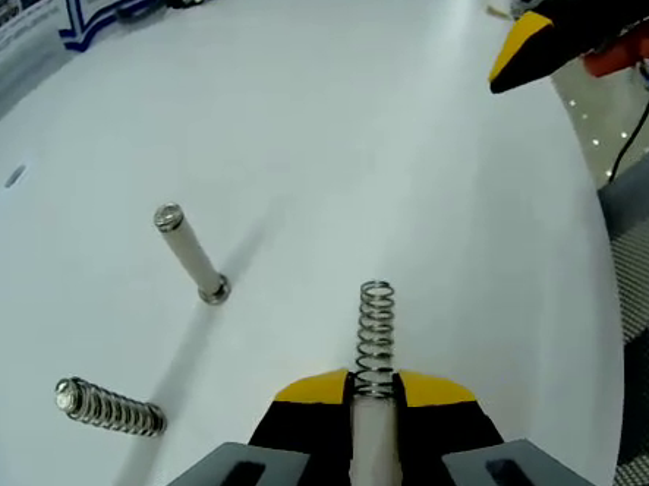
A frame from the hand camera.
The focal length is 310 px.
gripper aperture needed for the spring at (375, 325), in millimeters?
Probably around 16 millimeters.
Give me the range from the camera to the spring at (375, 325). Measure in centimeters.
Somewhere near 13.5 centimeters.
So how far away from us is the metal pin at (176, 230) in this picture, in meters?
It's about 0.096 meters away.
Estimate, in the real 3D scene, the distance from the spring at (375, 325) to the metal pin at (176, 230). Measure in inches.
~3.6 inches
